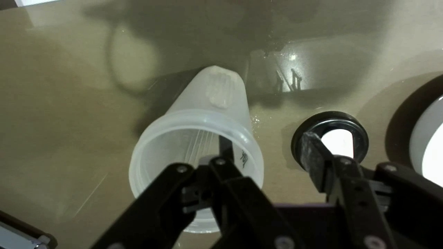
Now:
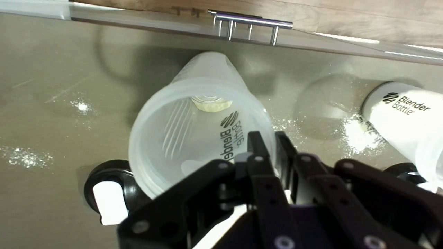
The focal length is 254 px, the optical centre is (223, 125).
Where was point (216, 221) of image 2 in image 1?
on the gripper
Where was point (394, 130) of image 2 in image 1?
out of view
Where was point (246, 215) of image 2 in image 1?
on the gripper
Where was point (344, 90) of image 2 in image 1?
out of view
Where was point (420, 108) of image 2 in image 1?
out of view
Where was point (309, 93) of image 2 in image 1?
out of view
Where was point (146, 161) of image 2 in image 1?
moved
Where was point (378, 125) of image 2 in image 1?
out of view
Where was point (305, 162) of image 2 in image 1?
on the gripper
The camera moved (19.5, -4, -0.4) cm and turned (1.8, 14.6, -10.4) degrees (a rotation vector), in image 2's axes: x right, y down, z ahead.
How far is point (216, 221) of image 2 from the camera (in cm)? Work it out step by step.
Match in image 1: it moves with the camera, so can't triangulate
Estimated depth: about 11.8 cm
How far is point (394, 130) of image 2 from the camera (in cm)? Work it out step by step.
Match in image 1: out of view, so can't triangulate
Estimated depth: about 30.0 cm
